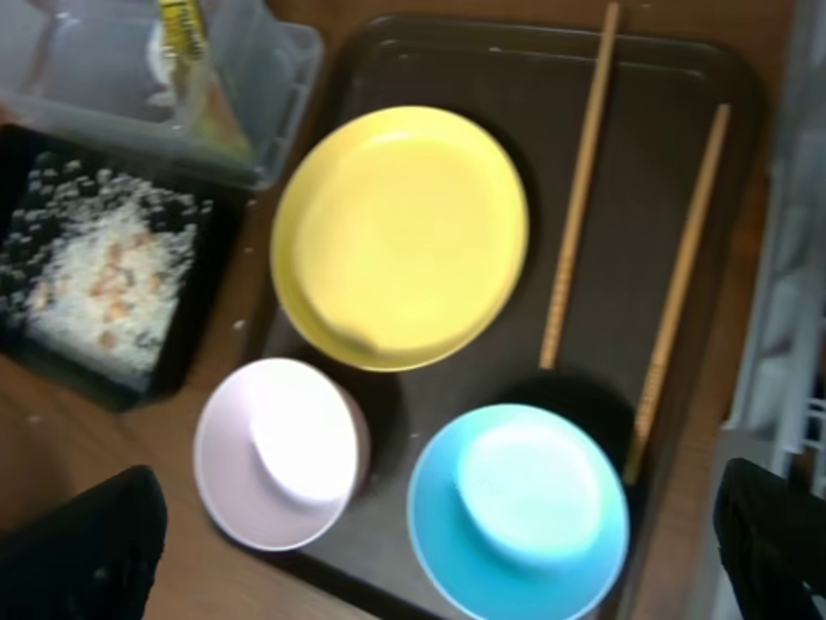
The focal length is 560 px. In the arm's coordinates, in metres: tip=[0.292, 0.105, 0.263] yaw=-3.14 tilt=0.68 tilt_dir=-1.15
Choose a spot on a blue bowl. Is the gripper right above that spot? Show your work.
Blue bowl: at (499, 586)
Where the gripper would land: (560, 442)
Offset right in the picture ≈ -0.037 m
Offset up in the picture ≈ -0.083 m
Picture right, in the arm's axes = (cos(yaw), sin(yaw)) = (cos(-3.14), sin(-3.14)) = (-1.000, -0.002)
Picture up, in the arm's axes = (-sin(yaw), cos(yaw)) = (0.002, -1.000)
Move = offset right × picture right + offset up × picture up = -0.037 × (-1.000, -0.002) + (-0.083) × (0.002, -1.000) = (0.037, 0.083) m
Goal = tip + move = (0.292, 0.105) + (0.037, 0.083) = (0.329, 0.188) m
Distance to move = √(0.037² + 0.083²) = 0.091 m
Lined up (within 0.02 m)? 0.091 ≥ 0.02, so no
